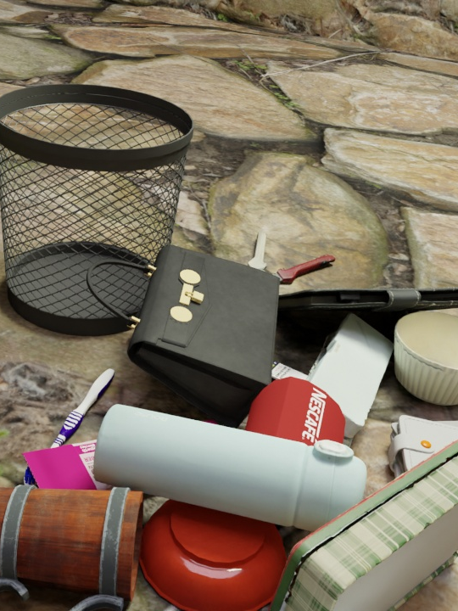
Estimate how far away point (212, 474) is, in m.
0.581
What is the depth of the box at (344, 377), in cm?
82.2
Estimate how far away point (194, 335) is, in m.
0.764
